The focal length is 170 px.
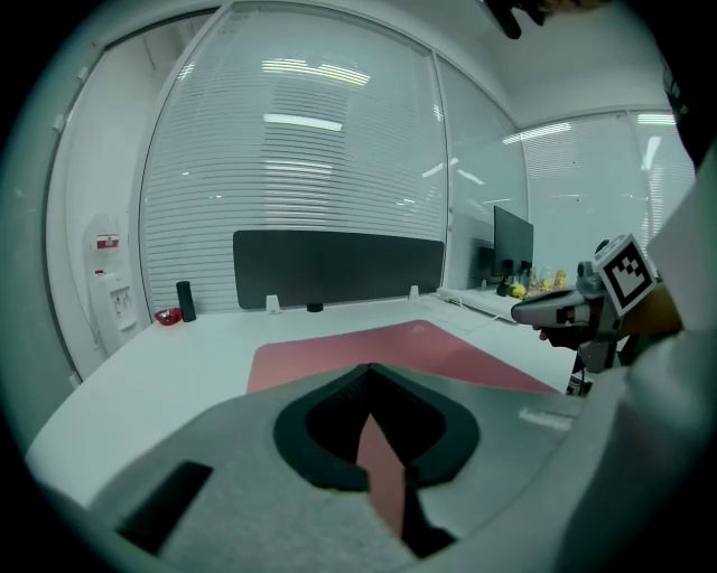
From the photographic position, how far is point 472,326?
1.416 ft

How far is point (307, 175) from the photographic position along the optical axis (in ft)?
1.552

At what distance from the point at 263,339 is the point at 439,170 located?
36.85 inches

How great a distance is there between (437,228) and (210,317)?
0.938m

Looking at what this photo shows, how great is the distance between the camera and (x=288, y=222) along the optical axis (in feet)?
1.591

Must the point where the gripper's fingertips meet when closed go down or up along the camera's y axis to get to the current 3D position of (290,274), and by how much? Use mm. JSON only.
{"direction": "up", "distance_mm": 81}

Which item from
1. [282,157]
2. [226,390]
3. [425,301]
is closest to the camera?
[226,390]

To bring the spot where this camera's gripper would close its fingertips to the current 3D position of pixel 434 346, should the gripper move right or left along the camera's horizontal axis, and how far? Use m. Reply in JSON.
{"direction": "right", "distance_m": 0.146}

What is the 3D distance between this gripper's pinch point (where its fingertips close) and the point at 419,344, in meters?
0.277

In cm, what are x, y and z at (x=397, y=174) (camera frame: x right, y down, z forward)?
(13.4, -43.2, 59.1)

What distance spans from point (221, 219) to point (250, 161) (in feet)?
0.654

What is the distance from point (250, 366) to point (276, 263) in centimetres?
30.4

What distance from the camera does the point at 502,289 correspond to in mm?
643

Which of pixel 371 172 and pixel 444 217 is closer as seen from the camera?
pixel 371 172

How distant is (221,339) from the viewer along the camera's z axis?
31.4 centimetres

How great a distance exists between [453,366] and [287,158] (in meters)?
0.699

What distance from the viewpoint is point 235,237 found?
40.4 centimetres

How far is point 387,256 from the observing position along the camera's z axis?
0.605 metres

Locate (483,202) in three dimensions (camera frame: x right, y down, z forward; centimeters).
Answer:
(72.6, -49.5, 83.6)

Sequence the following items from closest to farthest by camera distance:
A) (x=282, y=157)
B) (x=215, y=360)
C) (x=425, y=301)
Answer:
(x=215, y=360) → (x=282, y=157) → (x=425, y=301)

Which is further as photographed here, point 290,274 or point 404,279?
point 404,279

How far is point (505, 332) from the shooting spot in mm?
377

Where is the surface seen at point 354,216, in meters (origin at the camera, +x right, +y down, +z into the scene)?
(-0.029, -0.235, 0.565)

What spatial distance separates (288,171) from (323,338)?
502mm

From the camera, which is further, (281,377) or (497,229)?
(497,229)

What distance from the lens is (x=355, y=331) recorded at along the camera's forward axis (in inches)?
15.76

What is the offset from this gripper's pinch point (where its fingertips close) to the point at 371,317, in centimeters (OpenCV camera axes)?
(1.7, 4.7, 38.8)
